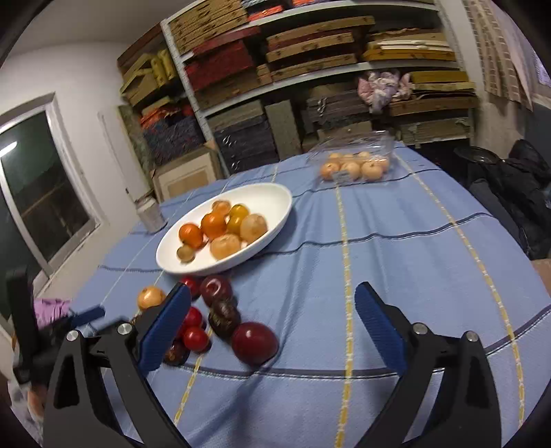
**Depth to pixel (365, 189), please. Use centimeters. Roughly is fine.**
35 centimeters, roughly.

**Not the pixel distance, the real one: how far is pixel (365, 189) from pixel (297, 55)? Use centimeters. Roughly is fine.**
About 114 centimeters apart.

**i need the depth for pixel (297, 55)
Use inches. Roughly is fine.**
I'd estimate 38 inches.

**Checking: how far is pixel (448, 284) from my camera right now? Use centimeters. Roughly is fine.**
15 centimeters, roughly.

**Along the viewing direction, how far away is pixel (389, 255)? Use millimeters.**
Somewhere near 214 millimeters.

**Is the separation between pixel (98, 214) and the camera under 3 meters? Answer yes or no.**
Yes

